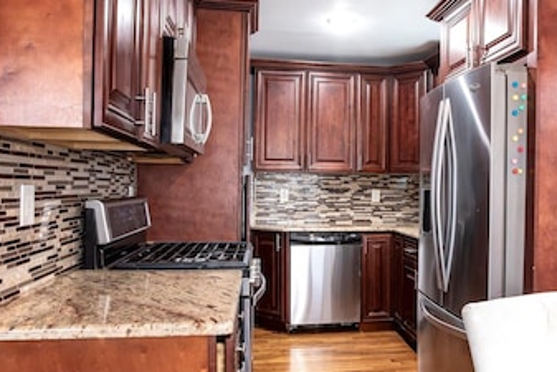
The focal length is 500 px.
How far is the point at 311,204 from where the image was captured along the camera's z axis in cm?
476

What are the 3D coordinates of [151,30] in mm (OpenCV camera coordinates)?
(-430, -541, 1844)

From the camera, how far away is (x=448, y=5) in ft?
9.10

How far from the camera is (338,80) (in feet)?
14.3

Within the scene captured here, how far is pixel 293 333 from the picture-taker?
13.6 ft

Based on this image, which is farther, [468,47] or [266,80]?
[266,80]

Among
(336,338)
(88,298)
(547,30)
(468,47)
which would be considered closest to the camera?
(88,298)

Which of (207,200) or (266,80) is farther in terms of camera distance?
(266,80)

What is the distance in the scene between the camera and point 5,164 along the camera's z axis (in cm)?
160

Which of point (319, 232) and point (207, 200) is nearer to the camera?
point (207, 200)

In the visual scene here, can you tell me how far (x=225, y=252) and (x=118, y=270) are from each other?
1.70ft

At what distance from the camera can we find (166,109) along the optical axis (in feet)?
6.63

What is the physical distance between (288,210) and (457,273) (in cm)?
266

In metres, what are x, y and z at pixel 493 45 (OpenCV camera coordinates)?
(1.02, -0.67, 2.26)

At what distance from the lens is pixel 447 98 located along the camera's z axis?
2.34 m

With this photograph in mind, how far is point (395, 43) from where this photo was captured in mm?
3910

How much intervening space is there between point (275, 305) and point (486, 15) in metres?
2.79

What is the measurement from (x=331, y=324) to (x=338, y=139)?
5.19 ft

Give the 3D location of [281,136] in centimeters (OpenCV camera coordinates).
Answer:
(5, -43, 438)

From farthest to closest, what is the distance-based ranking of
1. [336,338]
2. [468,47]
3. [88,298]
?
[336,338] > [468,47] > [88,298]

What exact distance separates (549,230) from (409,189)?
277 cm

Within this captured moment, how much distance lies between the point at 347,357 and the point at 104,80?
109 inches

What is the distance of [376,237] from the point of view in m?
4.13
